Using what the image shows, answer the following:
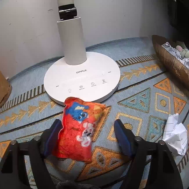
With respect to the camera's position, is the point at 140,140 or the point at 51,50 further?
the point at 51,50

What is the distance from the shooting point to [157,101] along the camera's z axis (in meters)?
0.143

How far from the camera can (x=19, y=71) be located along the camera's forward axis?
0.190 meters

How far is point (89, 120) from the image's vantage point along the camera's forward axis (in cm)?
9.9

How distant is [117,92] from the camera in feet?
0.517

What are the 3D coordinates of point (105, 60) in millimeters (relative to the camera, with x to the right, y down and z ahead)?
(26, -77, 191)

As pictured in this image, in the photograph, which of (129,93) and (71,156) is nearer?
(71,156)

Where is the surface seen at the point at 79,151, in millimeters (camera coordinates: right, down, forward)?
(-16, 64, 84)

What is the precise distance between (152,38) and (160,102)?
195 mm

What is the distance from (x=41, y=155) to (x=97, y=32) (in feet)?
0.946

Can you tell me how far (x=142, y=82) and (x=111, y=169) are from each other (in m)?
0.173

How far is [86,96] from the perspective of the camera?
0.134 m

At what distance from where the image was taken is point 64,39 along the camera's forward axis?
13.7cm

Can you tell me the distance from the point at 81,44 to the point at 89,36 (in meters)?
0.092

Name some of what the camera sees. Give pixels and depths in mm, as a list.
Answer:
- red snack bag (79, 129): 94 mm

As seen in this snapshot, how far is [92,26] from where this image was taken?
0.641ft

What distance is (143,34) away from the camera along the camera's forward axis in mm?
265

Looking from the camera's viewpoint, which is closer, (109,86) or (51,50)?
(109,86)
